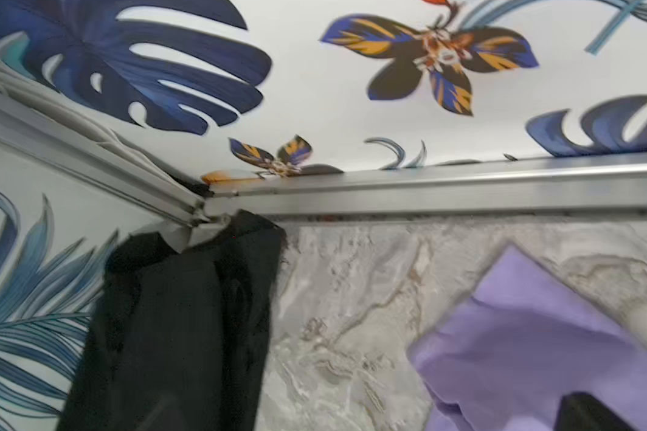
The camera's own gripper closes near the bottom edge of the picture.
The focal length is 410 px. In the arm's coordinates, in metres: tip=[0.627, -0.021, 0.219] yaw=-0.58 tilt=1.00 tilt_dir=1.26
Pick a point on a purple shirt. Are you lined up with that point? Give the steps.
Purple shirt: at (506, 382)
Going straight down, the gripper lands at: (491, 414)
Gap right in the picture ≈ 0.012 m
Gap up in the picture ≈ 0.018 m
Picture right, in the arm's axes = (cos(yaw), sin(yaw)) = (cos(-0.58), sin(-0.58)) = (0.836, -0.548)
Picture up, in the arm's axes = (-sin(yaw), cos(yaw)) = (0.548, 0.836)
Move = gap right · picture right + gap up · picture up = 0.012 · (0.836, -0.548) + 0.018 · (0.548, 0.836) = (0.020, 0.008) m
Target = tip + move = (0.627, -0.021) + (0.020, 0.008) = (0.647, -0.013) m
Distance to move = √(0.020² + 0.008²) = 0.022 m
Lined up (within 0.02 m)? 0.022 ≥ 0.02, so no
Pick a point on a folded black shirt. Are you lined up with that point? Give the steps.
Folded black shirt: at (171, 351)
Going straight down, the gripper lands at: (491, 414)
Gap right in the picture ≈ -0.256 m
Gap up in the picture ≈ 0.045 m
Picture right, in the arm's axes = (cos(yaw), sin(yaw)) = (cos(-0.58), sin(-0.58)) = (0.836, -0.548)
Picture up, in the arm's axes = (-sin(yaw), cos(yaw)) = (0.548, 0.836)
Move = gap right · picture right + gap up · picture up = -0.256 · (0.836, -0.548) + 0.045 · (0.548, 0.836) = (-0.189, 0.178) m
Target = tip + move = (0.627, -0.021) + (-0.189, 0.178) = (0.438, 0.157) m
Distance to move = √((-0.189)² + 0.178²) = 0.260 m
Lined up (within 0.02 m)? 0.260 ≥ 0.02, so no
